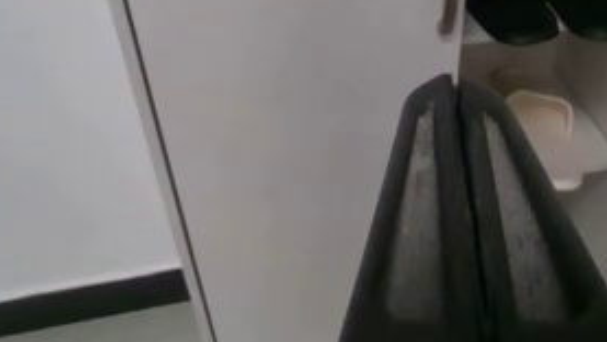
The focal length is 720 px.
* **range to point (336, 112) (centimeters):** 58.5
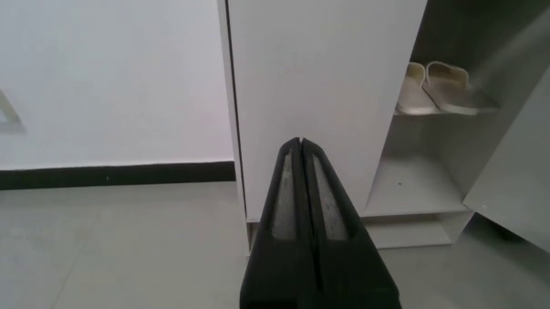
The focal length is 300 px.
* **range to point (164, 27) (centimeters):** 63.6
